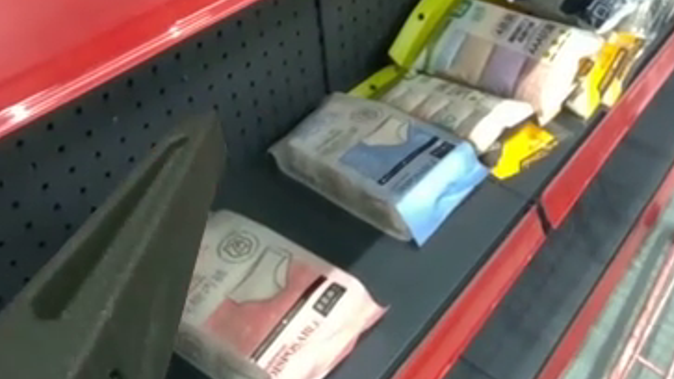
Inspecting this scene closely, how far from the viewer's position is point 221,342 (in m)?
0.509

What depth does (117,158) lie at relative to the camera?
0.616 meters

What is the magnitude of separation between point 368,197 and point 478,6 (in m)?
0.325

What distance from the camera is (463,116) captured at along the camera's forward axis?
662 millimetres

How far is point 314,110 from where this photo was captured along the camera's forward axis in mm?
763

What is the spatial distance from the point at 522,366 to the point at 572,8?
0.541 m

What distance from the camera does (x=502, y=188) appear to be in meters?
0.637

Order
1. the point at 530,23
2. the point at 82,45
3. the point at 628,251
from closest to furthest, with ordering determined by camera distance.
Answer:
the point at 82,45, the point at 530,23, the point at 628,251

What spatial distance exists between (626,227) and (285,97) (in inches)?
28.12

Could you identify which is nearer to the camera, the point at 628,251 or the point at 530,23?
the point at 530,23

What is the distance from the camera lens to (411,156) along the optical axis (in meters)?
0.620

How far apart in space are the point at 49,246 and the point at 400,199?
32.5 cm

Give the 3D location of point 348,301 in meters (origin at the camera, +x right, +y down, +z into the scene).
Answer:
(0.011, 0.093, 0.512)

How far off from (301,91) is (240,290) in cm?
29.9

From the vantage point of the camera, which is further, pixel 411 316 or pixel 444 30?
pixel 444 30

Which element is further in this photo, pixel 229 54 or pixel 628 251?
pixel 628 251

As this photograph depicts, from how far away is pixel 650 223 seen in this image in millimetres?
1152

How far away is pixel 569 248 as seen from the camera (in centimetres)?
105.5

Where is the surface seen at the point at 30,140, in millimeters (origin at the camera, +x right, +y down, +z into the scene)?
(-255, -42, 552)

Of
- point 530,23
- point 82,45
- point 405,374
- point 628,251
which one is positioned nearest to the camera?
point 82,45

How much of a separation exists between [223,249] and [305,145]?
0.496 ft

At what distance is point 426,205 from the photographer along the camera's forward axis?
0.589 metres

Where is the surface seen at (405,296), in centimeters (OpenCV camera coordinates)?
(6.4, 9.8, 56.0)
